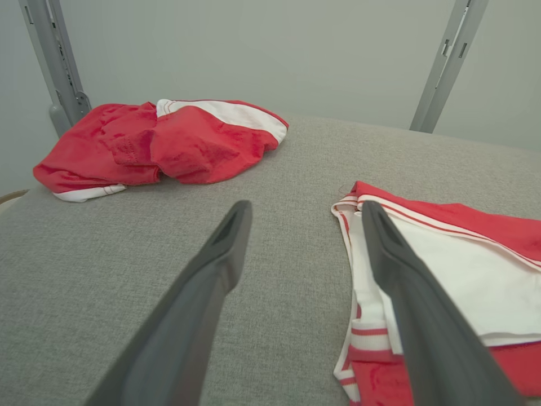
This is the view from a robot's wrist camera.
What's the range from the camera to the surface at (x=190, y=174) (centimetres)? Format: JSON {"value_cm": 28.5}
Tell me which of the surface at (x=354, y=335) and the surface at (x=428, y=241) sits nearer to the lens. Format: JSON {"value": "surface at (x=354, y=335)"}
The surface at (x=216, y=193): less than 10 centimetres from camera? Format: JSON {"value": false}
Is the surface at (x=355, y=358) in front of the surface at (x=339, y=270), as seen from the camera? Format: JSON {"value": true}
what depth is the surface at (x=533, y=173) at
Answer in centimetres. Format: JSON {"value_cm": 36.3}
